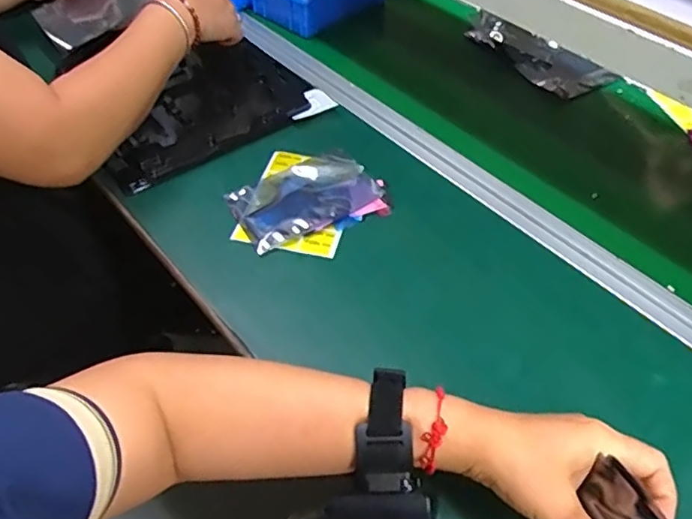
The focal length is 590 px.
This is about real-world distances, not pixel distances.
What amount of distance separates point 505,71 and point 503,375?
49.0cm

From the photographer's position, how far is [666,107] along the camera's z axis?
0.743 metres

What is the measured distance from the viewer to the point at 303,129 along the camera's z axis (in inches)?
26.89

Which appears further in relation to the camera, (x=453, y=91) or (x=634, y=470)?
(x=453, y=91)

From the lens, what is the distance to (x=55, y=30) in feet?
2.488

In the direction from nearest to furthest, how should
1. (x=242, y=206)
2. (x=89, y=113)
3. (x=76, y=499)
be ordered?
1. (x=76, y=499)
2. (x=89, y=113)
3. (x=242, y=206)

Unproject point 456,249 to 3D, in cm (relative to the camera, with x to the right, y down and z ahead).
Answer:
(10.4, -1.0, 55.2)

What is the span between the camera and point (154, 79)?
0.589m

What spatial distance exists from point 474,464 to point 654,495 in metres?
0.110

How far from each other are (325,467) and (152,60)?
430 mm

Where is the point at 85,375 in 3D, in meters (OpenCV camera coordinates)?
(-0.159, 0.071, 0.363)

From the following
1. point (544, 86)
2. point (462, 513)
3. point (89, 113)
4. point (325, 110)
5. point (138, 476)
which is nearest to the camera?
point (138, 476)

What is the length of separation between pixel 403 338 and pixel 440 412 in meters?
0.146

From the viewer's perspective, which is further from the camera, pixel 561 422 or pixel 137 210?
pixel 137 210

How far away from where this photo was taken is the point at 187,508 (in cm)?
105.7

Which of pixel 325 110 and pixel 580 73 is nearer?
pixel 325 110

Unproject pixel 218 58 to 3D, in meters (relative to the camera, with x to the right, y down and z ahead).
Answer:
(-0.161, -0.256, 0.735)

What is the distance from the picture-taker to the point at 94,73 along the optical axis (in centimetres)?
53.6

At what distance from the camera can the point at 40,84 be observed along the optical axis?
1.657 feet

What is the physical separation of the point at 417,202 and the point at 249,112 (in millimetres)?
232

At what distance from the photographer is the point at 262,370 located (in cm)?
38.2

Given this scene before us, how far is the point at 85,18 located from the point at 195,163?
32.5cm

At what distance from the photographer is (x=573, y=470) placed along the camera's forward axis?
36.0cm
